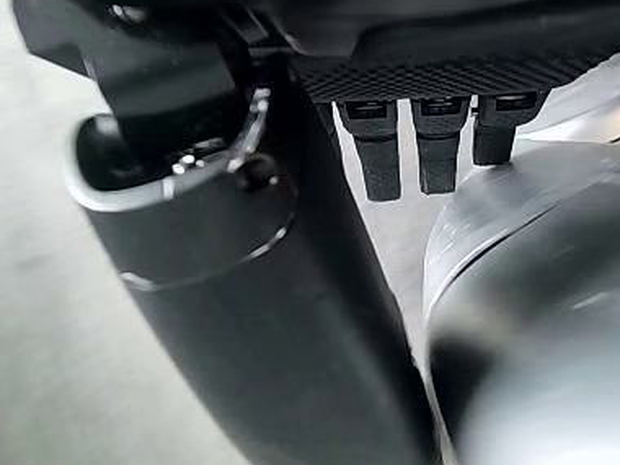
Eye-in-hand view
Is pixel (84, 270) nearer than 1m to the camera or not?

yes

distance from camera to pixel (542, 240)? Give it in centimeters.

9.9

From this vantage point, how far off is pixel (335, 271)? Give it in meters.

0.067

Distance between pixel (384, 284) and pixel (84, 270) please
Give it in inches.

30.9

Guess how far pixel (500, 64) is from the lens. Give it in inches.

2.7

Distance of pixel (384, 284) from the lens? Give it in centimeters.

7.8

